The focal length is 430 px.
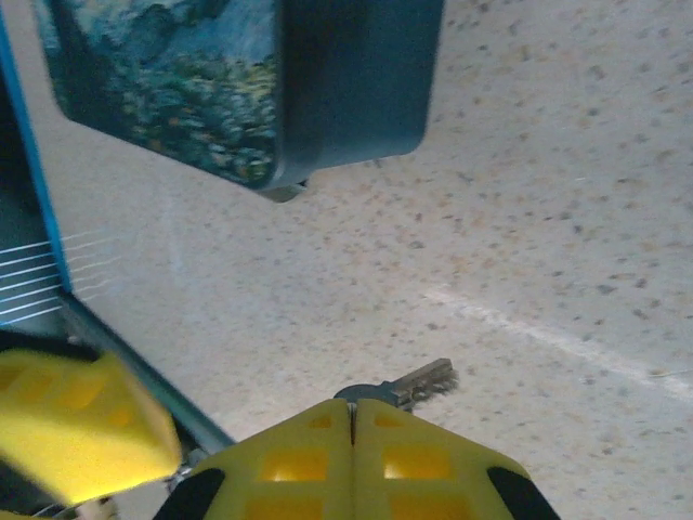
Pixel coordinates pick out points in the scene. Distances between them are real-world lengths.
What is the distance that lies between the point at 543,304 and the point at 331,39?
0.363 ft

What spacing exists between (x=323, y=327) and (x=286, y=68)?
159mm

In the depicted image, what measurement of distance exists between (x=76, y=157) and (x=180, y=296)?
0.685 ft

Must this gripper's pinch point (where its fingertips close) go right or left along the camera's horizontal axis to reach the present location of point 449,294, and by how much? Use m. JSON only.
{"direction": "right", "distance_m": 0.040}

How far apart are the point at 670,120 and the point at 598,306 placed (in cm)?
5.8

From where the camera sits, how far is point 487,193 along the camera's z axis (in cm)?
15.1

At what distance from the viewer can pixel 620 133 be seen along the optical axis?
12.0cm

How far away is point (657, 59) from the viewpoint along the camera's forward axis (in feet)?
0.361

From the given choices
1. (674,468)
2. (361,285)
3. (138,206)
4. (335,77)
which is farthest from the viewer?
(138,206)

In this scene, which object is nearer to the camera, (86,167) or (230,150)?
(230,150)

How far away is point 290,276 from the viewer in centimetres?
24.3

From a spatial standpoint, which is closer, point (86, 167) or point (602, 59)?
point (602, 59)

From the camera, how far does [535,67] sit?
13.0 centimetres

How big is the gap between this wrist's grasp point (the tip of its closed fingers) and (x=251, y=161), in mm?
72

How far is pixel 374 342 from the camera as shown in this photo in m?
0.213

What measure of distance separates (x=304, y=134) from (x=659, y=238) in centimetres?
10.5

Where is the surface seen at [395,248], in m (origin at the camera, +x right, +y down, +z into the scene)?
(0.021, -0.007, 0.187)

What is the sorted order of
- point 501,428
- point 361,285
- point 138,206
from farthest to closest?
point 138,206
point 361,285
point 501,428

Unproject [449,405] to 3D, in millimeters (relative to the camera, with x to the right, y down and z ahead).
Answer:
(46, 64, 191)

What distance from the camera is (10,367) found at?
11.7 centimetres

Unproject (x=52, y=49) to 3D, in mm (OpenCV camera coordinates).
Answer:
(-133, -97, 189)

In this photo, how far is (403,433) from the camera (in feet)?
0.240

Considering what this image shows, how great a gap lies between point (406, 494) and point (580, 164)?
0.114 m

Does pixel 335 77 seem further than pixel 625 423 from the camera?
No

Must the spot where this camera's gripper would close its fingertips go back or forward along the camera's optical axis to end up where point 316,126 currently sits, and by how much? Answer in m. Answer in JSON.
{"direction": "forward", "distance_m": 0.020}

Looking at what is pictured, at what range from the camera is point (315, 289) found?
232 mm

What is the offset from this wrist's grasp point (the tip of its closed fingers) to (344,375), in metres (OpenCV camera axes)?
(-0.003, 0.027, 0.143)
